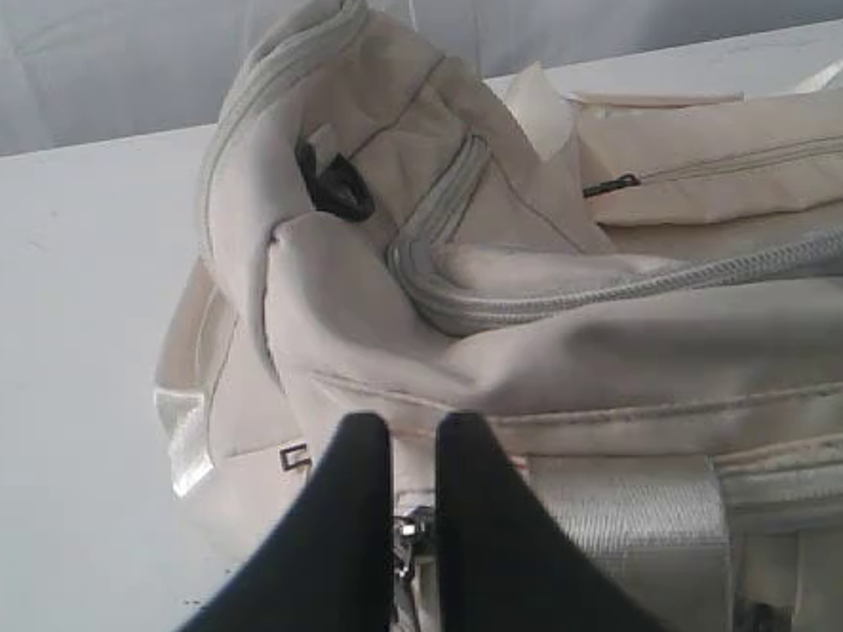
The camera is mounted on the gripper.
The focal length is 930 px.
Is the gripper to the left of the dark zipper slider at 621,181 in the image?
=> yes
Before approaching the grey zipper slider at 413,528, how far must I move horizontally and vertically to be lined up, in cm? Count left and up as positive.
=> [-0.2, -6.2]
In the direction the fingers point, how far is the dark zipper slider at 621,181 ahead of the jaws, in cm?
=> 39.0
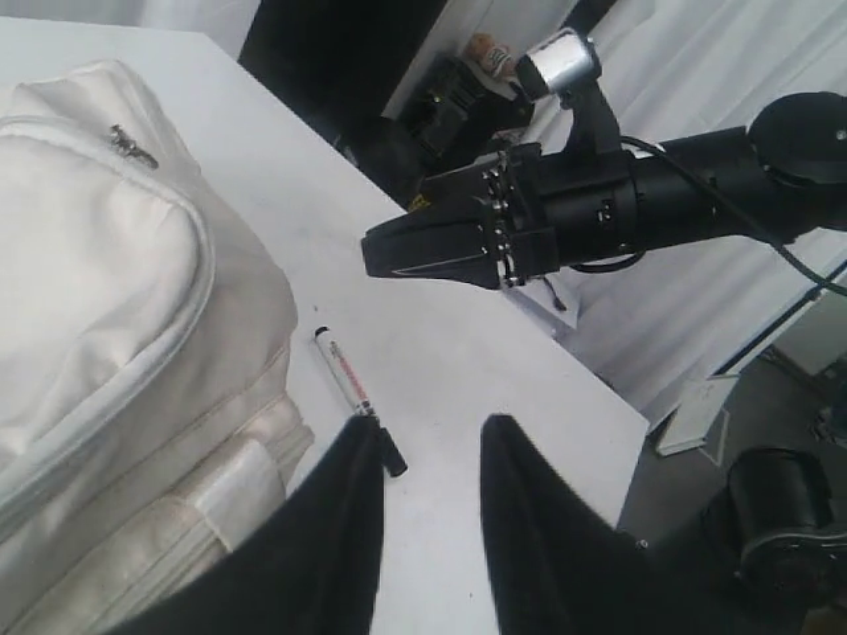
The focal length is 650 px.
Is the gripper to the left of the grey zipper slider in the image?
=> no
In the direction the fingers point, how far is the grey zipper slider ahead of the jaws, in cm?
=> 19.5
